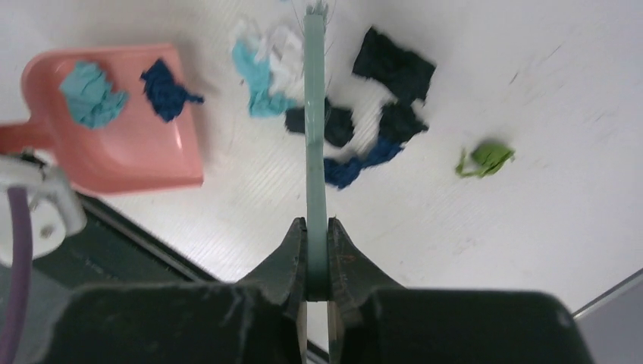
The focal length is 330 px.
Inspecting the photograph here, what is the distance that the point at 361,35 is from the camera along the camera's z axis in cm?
32.1

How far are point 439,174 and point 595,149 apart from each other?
6.47 inches

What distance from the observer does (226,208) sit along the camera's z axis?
402mm

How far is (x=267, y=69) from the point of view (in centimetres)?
32.5

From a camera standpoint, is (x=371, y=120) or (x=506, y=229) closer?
(x=371, y=120)

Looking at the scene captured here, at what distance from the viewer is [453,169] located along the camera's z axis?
365mm

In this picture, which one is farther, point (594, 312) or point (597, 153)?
point (594, 312)

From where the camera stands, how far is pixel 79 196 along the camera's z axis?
41.3 cm

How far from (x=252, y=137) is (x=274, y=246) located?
0.464 ft

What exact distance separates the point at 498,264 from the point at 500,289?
0.132ft

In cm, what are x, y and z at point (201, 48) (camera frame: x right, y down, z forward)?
(-12.4, -14.1, 33.5)

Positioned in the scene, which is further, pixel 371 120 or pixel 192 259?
pixel 192 259

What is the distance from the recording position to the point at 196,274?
0.45m

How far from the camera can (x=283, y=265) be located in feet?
0.29

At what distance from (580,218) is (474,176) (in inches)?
5.49

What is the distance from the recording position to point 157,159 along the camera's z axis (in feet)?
1.25

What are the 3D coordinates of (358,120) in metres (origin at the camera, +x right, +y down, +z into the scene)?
(0.039, -0.069, 0.352)
